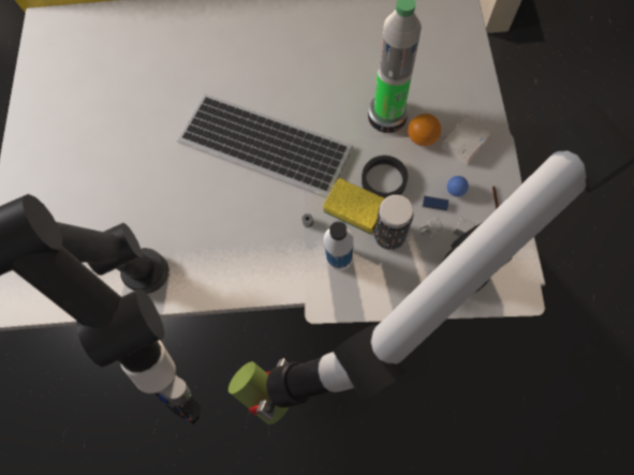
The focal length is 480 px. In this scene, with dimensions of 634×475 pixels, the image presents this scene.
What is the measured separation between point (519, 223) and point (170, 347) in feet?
4.620

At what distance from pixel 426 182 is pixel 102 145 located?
27.89 inches

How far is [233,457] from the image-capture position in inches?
60.61

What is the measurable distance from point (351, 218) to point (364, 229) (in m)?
0.037

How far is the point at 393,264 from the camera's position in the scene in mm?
929

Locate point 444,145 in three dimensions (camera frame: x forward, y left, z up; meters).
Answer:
(0.990, -0.267, 0.193)

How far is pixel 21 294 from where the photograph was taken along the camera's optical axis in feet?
3.131

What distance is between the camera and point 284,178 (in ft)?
3.246

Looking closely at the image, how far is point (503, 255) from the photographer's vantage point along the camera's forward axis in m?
0.553

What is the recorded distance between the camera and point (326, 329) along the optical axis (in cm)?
165.7

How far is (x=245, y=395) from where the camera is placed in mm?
739

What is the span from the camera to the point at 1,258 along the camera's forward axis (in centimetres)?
48.2

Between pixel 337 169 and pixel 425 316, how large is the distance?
18.99 inches

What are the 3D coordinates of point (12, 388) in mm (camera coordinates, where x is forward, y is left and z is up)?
(1654, 1043, -518)

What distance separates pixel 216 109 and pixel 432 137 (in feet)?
1.552

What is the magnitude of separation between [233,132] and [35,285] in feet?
1.978

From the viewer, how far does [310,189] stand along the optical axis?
97.8 centimetres

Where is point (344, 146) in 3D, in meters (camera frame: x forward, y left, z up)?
(1.003, -0.059, 0.192)
